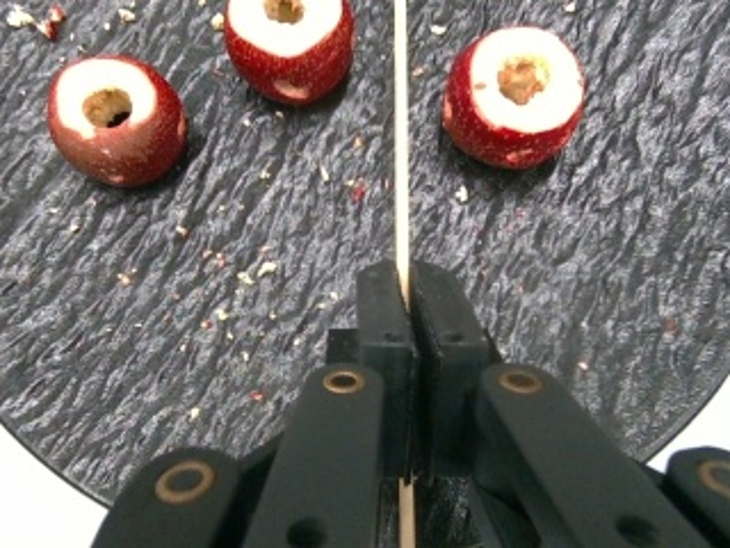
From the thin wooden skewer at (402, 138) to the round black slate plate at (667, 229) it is seven centimetres.
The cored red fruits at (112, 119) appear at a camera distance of twelve centimetres.
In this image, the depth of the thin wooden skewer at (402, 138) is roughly thirteen centimetres.
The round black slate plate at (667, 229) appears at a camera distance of twelve centimetres.
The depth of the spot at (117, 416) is ten centimetres.
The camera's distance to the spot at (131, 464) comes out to ten centimetres.
